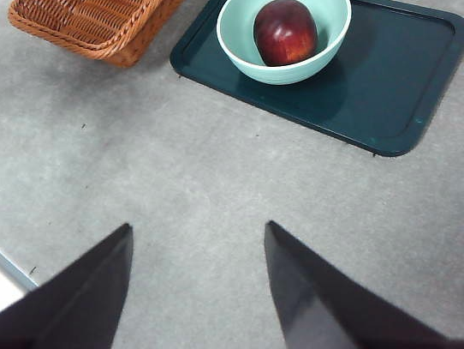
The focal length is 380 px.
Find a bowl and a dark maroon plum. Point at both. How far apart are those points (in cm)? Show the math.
Bowl: pixel (330, 2), depth: about 36.3 cm
Dark maroon plum: pixel (284, 33), depth: about 34.7 cm
Difference in the image plane: about 5.7 cm
Depth difference = 36.3 - 34.7 = 1.6 cm
Straight-line distance = sqrt(difference in the image plane^2 + depth difference^2) = sqrt(5.7^2 + 1.6^2) = 5.9 cm
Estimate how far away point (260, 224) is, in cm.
33.1
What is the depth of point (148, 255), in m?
0.344
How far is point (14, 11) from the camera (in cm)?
46.4
